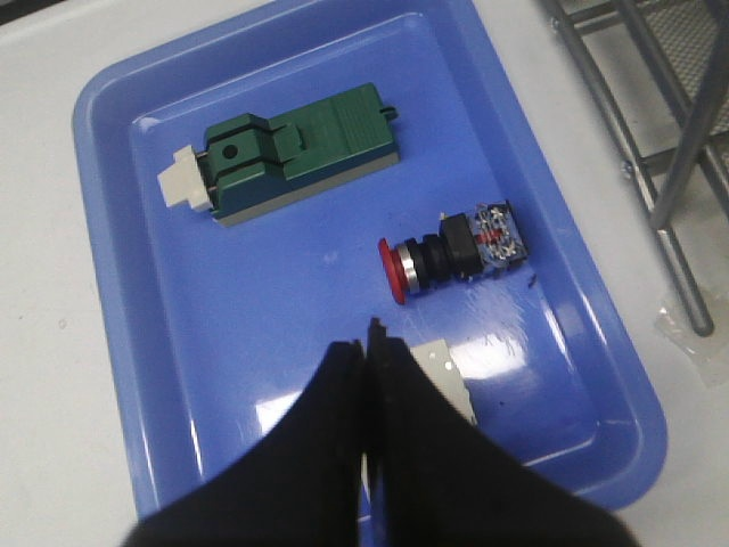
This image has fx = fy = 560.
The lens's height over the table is 322 mm.
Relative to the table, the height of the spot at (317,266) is 0 mm.
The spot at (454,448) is 243 mm above the table.
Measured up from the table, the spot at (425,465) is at 248 mm.
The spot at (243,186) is 45 mm above the table.
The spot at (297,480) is 251 mm above the table.
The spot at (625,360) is 32 mm above the table.
